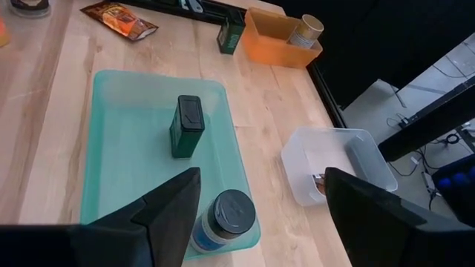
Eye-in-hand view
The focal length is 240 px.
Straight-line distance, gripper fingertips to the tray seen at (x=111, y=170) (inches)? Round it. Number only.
11
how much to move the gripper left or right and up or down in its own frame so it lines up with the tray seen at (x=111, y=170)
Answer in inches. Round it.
left by 7, down by 4
